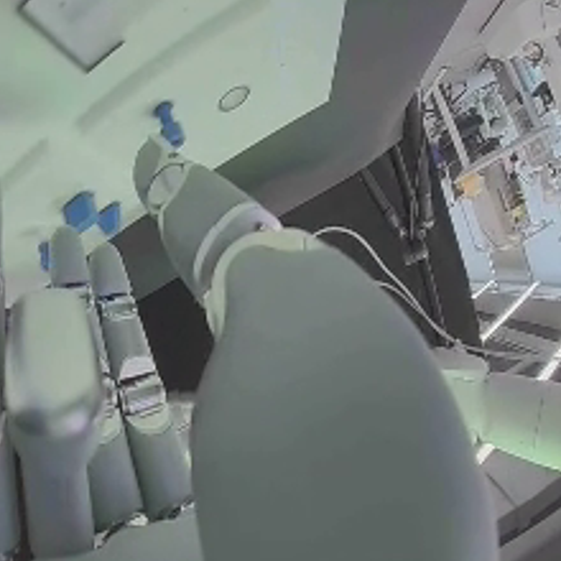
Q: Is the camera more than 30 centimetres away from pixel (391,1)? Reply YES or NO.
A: NO.
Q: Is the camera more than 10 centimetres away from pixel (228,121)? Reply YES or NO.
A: YES.
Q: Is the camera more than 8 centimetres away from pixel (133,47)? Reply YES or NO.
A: YES.
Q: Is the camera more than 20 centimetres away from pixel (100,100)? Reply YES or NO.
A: NO.
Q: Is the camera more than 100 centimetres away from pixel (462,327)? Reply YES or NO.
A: YES.
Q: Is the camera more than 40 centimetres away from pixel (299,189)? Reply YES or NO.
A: YES.
